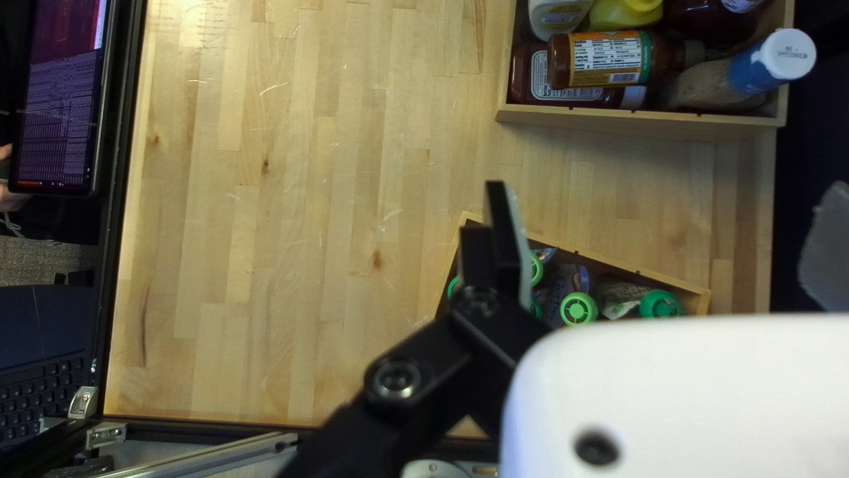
Set the gripper width for the white cap seen at <787, 54>: how wide is it? Tell me briefly. Probably around 43 millimetres.
Find the distance between the white cap seen at <787, 54> and the camera. Tell me briefly. Approximately 428 millimetres.
